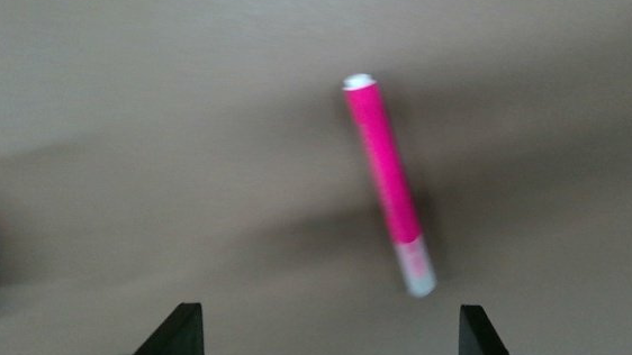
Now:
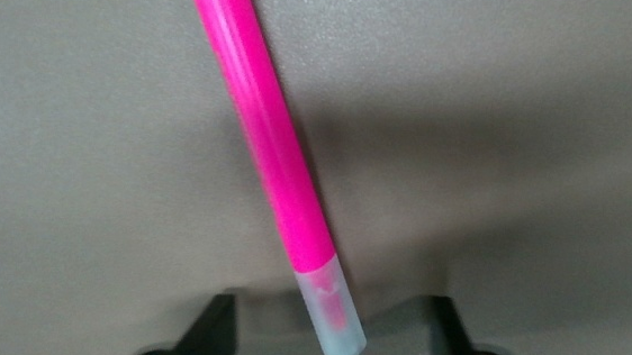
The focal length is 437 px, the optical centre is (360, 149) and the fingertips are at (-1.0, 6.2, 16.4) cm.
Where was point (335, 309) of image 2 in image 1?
[418, 264]
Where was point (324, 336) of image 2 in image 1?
[410, 279]
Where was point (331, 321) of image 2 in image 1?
[415, 271]
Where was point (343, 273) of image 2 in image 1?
[425, 244]
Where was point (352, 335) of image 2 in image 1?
[428, 280]
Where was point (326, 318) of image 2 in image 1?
[412, 269]
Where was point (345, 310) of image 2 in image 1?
[425, 266]
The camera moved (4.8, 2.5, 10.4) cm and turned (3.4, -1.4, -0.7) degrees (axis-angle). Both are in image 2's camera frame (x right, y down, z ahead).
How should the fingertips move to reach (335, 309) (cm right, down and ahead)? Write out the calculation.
In image 1: (418, 264)
Lens distortion: small
Corrected for the turn = (418, 264) rotated by (-3.4, 1.4, 0.7) degrees = (428, 293)
Shift in x = 428 - 335 = 93 px
Pixels from centre = 428 - 360 = 68 px
Depth = (focal length · move right - pixels from centre · move ahead) / shift = (437 · 4.8 - 68 · 10.4) / 93 = (2097.6 - 707.2) / 93 = 1390.4 / 93 = 15.0 cm
Right of the camera = (x - centre x) · depth / focal length = (335 - 360) · 15.0 / 437 = -0.9 cm
Down from the camera = (y - centre y) · depth / focal length = (309 - 149) · 15.0 / 437 = 5.5 cm
From the fingertips = (right, down, depth) - fingertips = (-0.9, 5.5, 15.0) - (-1.0, 6.2, 16.4) = (0.1, -0.7, -1.4) cm
Is that point where the fingertips would close? yes
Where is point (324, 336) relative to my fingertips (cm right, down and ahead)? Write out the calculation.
In image 1: (410, 279)
Lens distortion: small
Corrected for the turn = (410, 279) rotated by (-3.4, 1.4, 0.7) degrees = (420, 309)
Shift in x = 420 - 324 = 96 px
Pixels from centre = 420 - 360 = 60 px
Depth = (focal length · move right - pixels from centre · move ahead) / shift = (437 · 4.8 - 60 · 10.4) / 96 = (2097.6 - 624) / 96 = 1473.6 / 96 = 15.3 cm
Right of the camera = (x - centre x) · depth / focal length = (324 - 360) · 15.3 / 437 = -1.3 cm
Down from the camera = (y - centre y) · depth / focal length = (336 - 149) · 15.3 / 437 = 6.5 cm
From the fingertips = (right, down, depth) - fingertips = (-1.3, 6.5, 15.3) - (-1.0, 6.2, 16.4) = (-0.3, 0.3, -1.1) cm
Is that point where the fingertips would close? yes
